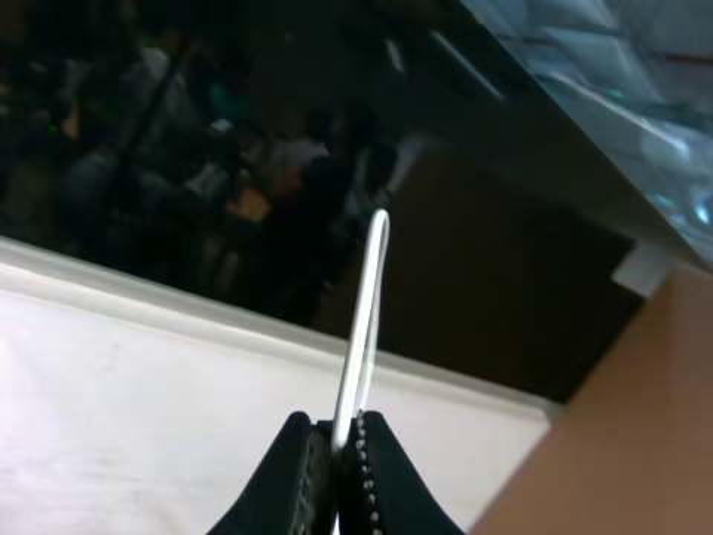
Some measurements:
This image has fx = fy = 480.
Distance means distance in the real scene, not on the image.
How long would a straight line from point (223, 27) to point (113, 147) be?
~15.8 centimeters
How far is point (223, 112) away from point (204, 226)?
roughly 12.7 centimeters
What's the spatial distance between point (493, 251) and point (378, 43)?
They're about 37.8 centimeters apart.
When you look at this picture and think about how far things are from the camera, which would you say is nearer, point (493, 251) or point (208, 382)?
Closer: point (208, 382)
